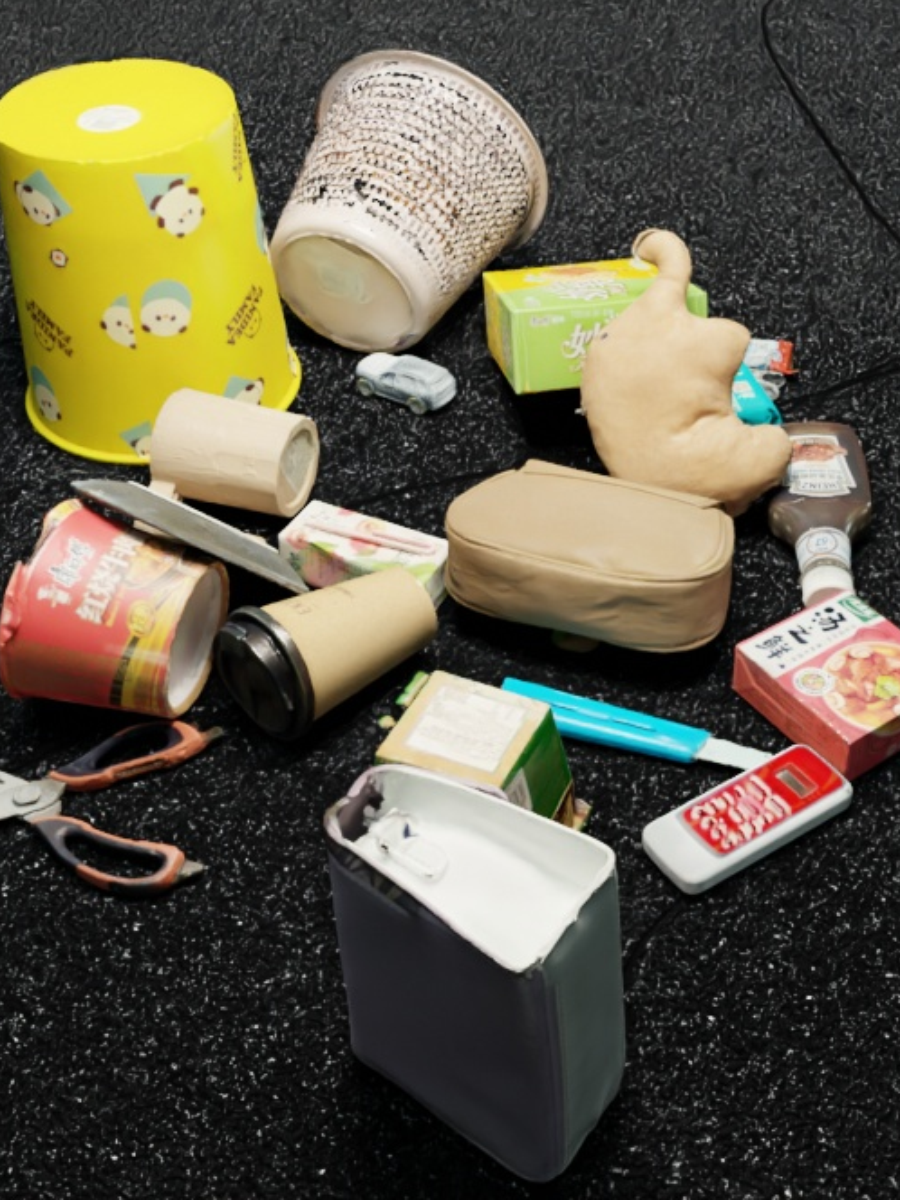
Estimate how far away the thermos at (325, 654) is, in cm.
110.8
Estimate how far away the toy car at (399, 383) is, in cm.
140.0
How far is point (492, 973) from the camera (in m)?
0.792
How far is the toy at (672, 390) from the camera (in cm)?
124.8
